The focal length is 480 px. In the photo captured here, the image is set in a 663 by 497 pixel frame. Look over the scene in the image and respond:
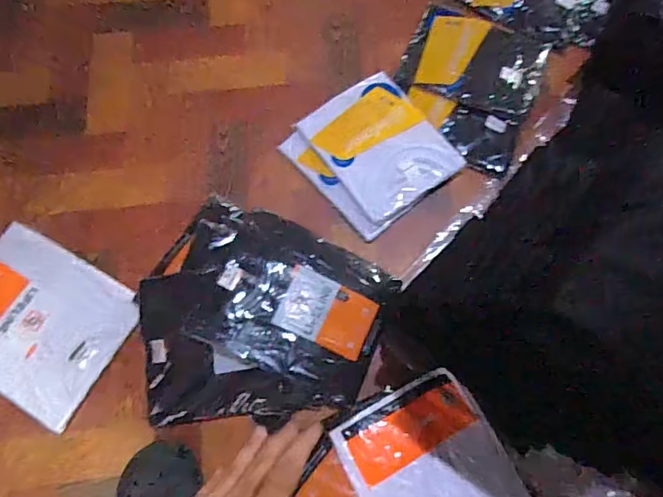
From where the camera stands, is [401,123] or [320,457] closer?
[320,457]

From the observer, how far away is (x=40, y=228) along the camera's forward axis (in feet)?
2.74

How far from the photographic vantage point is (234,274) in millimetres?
712

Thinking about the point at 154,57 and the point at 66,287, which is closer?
the point at 66,287

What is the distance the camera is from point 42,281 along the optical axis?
79.0 centimetres

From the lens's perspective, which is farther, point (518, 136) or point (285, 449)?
point (518, 136)

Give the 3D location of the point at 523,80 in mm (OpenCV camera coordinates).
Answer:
(348, -306, 841)

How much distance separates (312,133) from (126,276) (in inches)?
15.20

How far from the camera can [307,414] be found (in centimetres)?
68.1

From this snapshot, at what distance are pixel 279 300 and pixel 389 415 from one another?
23.2cm

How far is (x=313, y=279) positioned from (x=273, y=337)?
0.10 meters

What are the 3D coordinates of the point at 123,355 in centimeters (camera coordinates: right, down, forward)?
(-31.3, 16.3, 75.6)

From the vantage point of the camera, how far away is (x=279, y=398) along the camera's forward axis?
683 mm

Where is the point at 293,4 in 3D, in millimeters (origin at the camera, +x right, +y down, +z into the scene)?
(-73, -479, 947)

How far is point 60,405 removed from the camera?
0.73 metres

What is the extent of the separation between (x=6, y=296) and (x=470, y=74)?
845 mm

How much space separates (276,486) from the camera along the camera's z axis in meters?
0.32

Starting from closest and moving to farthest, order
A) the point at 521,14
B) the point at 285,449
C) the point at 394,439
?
1. the point at 285,449
2. the point at 394,439
3. the point at 521,14

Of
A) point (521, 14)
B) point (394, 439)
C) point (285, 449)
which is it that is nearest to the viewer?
point (285, 449)

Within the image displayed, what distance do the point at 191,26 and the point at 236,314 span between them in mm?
579

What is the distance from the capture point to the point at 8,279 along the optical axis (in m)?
0.79

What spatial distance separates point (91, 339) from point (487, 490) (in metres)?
0.63

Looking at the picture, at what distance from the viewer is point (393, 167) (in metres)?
0.79
